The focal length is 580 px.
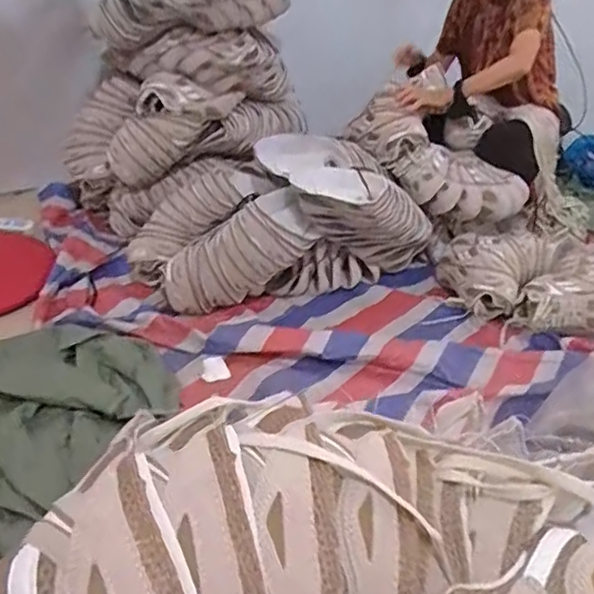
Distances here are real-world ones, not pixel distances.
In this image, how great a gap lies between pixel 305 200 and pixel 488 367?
0.575m

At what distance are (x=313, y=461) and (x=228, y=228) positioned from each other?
1128mm

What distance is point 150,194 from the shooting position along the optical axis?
173.4 centimetres

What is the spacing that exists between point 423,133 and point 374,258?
1.356 feet

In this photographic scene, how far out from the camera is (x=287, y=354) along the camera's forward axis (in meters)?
1.305

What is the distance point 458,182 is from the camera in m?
1.589

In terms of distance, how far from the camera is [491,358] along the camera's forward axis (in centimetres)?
129.7

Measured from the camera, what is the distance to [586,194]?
206.7 cm

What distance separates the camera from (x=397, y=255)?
1552mm

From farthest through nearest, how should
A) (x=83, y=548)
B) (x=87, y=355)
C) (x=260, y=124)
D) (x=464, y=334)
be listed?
1. (x=260, y=124)
2. (x=464, y=334)
3. (x=87, y=355)
4. (x=83, y=548)

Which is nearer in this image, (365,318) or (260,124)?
(365,318)

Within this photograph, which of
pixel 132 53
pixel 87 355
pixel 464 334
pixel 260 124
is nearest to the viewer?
pixel 87 355

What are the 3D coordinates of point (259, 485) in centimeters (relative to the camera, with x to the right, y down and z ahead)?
(-1.7, 8.2, 25.5)

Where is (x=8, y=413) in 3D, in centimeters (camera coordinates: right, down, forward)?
(-54.7, 22.1, 110.5)

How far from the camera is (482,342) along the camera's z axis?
1372mm

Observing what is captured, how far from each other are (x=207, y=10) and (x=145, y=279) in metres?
0.728

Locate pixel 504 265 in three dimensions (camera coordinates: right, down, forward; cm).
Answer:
(50.3, -7.8, 141.6)

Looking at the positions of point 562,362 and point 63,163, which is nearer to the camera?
point 562,362

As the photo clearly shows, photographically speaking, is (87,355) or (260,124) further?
(260,124)

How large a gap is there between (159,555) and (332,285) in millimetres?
1349

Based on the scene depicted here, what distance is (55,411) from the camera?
111.2cm

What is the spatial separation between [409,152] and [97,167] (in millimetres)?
923

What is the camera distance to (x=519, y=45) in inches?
63.77
